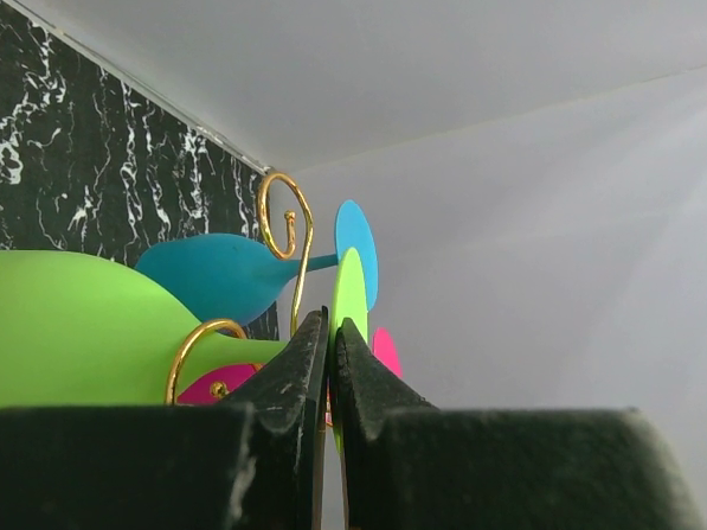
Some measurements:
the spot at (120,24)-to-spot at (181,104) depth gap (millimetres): 164
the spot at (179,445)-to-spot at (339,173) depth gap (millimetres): 961
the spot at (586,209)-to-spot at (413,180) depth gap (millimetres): 133
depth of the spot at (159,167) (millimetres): 658
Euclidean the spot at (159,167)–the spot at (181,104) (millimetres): 137
